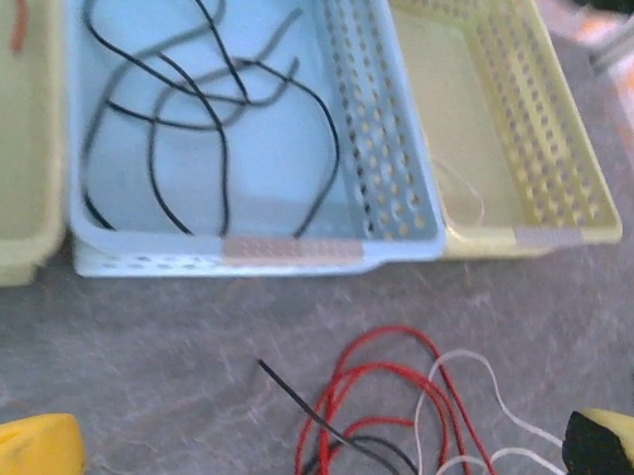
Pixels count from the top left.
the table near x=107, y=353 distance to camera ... 264 mm
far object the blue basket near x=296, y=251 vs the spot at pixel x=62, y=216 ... The blue basket near x=296, y=251
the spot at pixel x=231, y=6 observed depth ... 396 mm
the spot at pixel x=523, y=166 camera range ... 492 mm
